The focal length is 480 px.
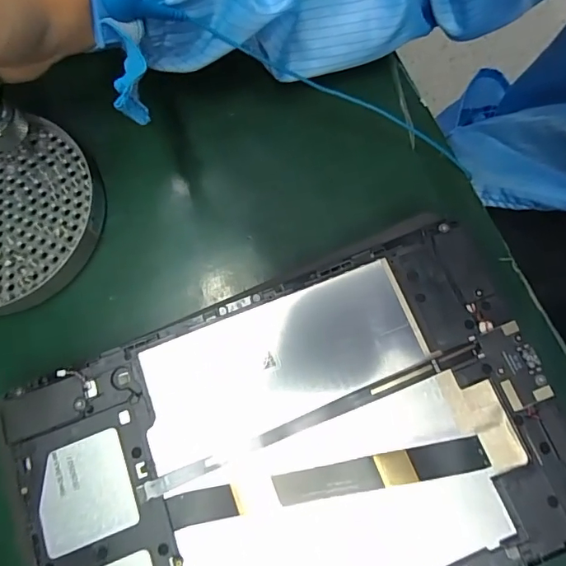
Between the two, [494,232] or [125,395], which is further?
[494,232]

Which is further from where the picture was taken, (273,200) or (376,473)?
(273,200)

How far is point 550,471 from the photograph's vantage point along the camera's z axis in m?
0.227

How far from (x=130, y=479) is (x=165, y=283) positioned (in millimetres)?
99

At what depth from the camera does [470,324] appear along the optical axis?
9.40 inches

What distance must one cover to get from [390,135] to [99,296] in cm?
19.7

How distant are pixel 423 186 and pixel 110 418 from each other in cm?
20.9

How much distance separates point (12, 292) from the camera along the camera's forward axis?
258 mm

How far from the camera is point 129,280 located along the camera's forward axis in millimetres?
272

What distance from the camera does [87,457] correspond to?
0.753 feet

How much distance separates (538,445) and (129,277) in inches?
8.68

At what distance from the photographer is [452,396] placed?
0.774ft

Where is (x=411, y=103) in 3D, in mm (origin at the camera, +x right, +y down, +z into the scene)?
(80, -112, 290)

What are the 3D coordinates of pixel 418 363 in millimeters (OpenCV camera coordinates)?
(63, 36, 233)

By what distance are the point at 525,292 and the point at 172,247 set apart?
19.9 cm

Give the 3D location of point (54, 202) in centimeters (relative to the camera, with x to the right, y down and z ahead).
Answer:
(-13.0, -4.7, 26.8)

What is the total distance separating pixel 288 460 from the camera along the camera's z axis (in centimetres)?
23.0

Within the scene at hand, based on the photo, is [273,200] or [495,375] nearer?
[495,375]

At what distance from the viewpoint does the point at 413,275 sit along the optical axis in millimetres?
244

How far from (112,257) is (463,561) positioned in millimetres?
225

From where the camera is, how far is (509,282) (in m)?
0.273
